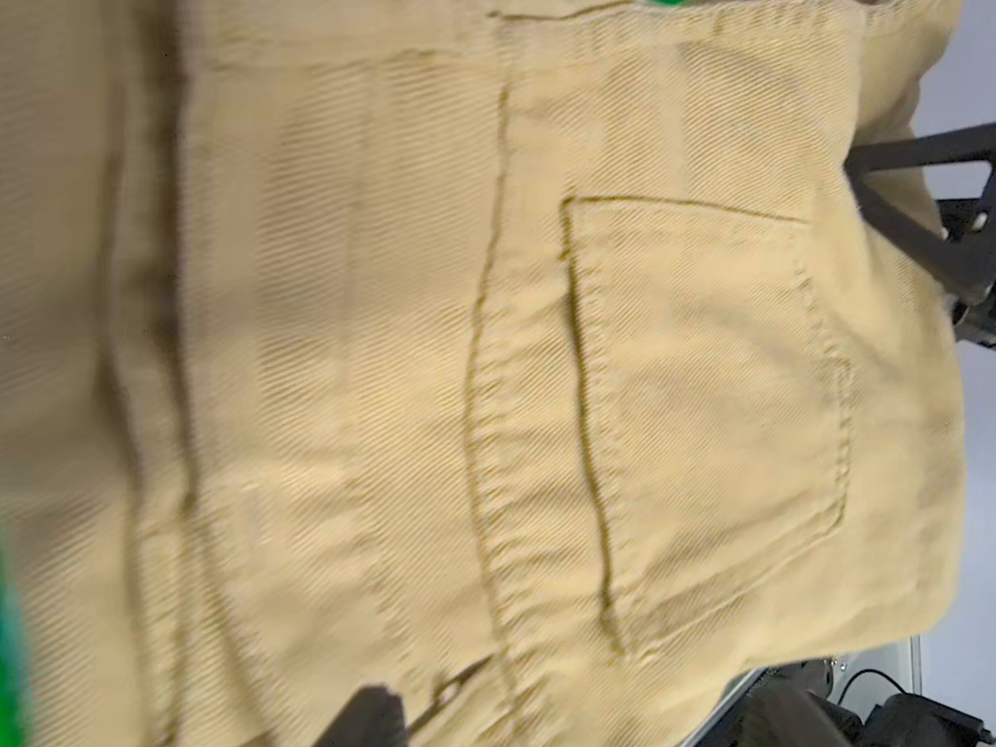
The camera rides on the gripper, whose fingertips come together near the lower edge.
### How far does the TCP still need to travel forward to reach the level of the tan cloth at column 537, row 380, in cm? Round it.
9 cm

